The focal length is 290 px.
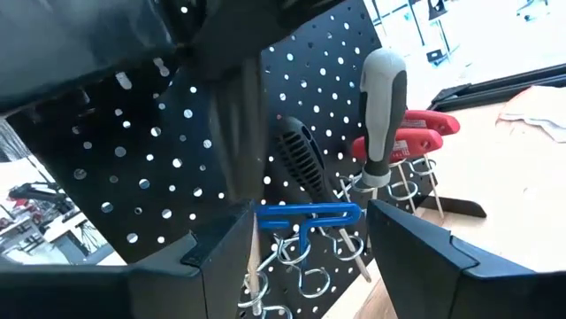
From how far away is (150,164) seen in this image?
174 millimetres

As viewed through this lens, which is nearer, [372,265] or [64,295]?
[64,295]

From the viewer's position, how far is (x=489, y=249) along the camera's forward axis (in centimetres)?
26.8

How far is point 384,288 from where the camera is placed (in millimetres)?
287

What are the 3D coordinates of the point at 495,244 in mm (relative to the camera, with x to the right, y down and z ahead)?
(199, 78, 269)

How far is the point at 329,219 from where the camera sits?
189mm

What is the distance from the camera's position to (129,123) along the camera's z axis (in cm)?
16.7

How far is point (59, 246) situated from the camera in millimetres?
1973

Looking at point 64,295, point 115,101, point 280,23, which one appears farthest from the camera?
point 115,101

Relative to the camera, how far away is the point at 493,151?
1.278 ft

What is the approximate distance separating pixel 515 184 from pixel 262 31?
35.2 cm

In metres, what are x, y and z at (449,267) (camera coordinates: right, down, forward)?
(0.035, 0.022, 0.061)

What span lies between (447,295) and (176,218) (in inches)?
6.45

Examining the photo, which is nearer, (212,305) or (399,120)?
(212,305)

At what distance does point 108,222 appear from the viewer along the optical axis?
16.8 cm

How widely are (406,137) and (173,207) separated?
18.3 cm

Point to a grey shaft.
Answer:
[236, 141]

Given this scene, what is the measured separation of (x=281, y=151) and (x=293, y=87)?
65 mm
